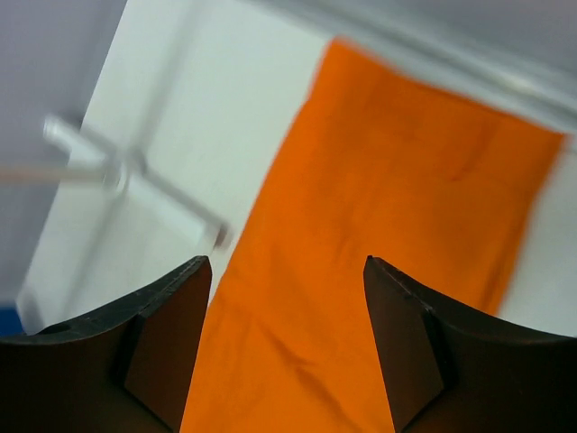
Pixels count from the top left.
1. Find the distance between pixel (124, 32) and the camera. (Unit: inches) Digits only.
18.7
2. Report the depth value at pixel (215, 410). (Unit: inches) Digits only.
14.7
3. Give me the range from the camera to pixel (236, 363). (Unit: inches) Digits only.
14.2
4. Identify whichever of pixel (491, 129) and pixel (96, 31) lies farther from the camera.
pixel (96, 31)
